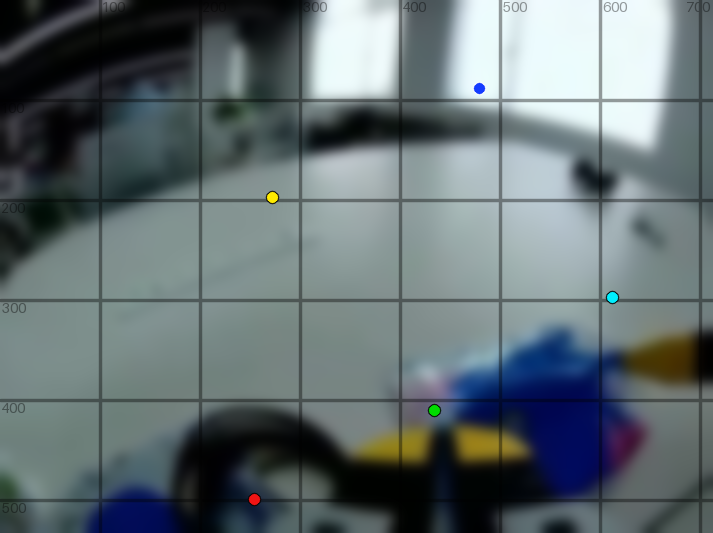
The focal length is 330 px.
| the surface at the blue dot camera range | 2260 millimetres. |
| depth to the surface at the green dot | 124 millimetres. |
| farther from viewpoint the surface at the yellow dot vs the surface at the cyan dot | The surface at the yellow dot. |
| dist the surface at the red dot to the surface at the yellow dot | 569 millimetres. |
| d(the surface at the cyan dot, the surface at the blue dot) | 2554 millimetres. |
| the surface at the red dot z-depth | 137 millimetres. |
